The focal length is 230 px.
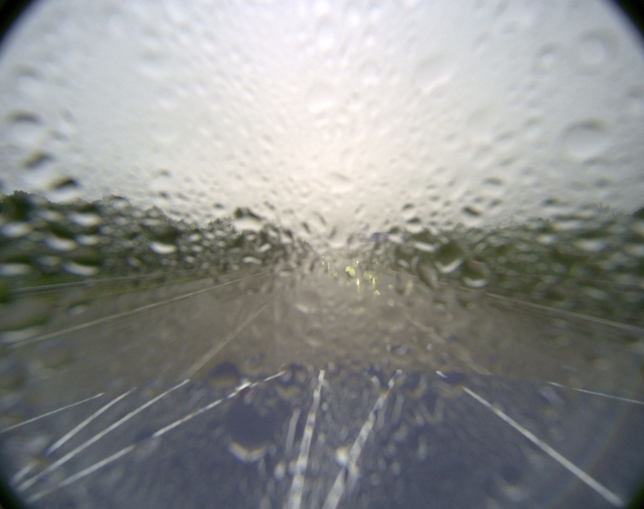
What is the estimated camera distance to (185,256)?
48.5 metres

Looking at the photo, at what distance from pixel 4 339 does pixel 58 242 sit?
103ft

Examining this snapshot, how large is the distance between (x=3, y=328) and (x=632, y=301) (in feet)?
50.2

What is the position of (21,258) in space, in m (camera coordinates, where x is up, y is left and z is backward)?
(-0.23, 39.71, -29.79)

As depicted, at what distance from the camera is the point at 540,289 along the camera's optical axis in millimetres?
6963

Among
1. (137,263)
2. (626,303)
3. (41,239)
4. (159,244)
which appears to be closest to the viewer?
(626,303)

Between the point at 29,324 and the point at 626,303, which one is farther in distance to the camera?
the point at 29,324

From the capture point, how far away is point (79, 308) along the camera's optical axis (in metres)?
8.01

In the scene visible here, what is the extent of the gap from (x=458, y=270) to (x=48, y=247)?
42999mm

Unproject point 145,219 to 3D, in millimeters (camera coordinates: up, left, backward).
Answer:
(7347, 34861, -44291)

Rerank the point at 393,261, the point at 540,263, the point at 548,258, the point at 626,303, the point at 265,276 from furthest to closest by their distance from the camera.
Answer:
the point at 393,261 → the point at 265,276 → the point at 548,258 → the point at 540,263 → the point at 626,303

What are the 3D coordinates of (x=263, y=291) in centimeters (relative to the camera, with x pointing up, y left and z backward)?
(-164, 288, -1089)

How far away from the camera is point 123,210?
40.1 meters

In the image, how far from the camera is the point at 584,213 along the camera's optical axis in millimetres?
74899

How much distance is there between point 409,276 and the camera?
49.1 ft

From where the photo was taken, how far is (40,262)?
103ft

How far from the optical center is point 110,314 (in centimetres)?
711

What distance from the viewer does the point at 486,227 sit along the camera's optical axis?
231 feet

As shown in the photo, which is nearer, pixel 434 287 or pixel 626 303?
pixel 626 303

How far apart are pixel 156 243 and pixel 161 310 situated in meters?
47.8

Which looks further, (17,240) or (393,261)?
(17,240)

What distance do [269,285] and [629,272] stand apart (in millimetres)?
12774

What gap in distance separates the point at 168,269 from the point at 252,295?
49.1m
